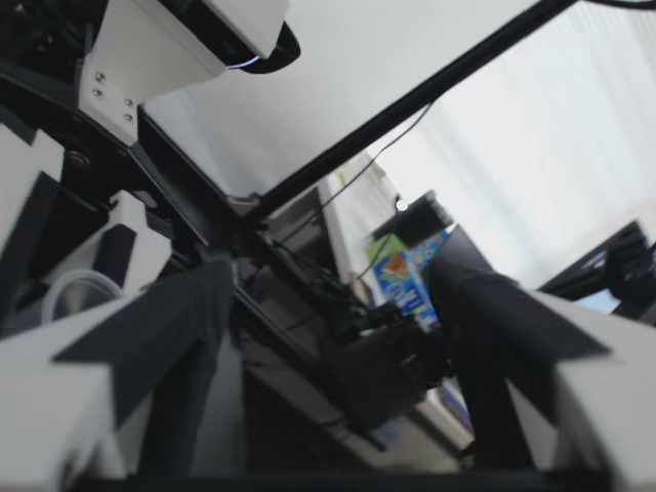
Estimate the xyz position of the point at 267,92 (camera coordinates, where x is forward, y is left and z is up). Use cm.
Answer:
(85.9, 10.7, 19.7)

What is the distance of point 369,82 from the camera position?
2.840 ft

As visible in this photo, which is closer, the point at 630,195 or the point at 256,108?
the point at 256,108

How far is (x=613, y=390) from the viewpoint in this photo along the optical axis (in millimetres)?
62

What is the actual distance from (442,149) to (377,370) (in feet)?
2.58

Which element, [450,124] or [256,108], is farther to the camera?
[450,124]

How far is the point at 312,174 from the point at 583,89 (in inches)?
26.49

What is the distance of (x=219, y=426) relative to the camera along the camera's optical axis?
0.52 meters

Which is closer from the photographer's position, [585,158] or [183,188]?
[183,188]

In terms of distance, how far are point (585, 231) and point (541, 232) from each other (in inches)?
3.62

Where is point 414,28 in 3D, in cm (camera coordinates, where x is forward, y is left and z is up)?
(83.6, -8.5, 27.5)

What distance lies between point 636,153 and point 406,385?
94.3 cm

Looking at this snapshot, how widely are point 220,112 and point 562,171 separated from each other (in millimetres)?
726

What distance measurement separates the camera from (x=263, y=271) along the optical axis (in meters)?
0.79

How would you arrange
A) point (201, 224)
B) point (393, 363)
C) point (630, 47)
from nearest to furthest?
point (393, 363) < point (201, 224) < point (630, 47)

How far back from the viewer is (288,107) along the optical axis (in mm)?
872

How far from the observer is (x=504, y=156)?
4.157ft

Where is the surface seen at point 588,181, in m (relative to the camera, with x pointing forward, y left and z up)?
(1.302, -0.479, 0.121)

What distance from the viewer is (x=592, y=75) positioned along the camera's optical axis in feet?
3.87

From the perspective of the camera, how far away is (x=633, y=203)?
1329 millimetres

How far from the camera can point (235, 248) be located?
76.1 cm

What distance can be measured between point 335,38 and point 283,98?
0.10 metres

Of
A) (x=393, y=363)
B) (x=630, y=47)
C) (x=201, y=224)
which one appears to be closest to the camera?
(x=393, y=363)
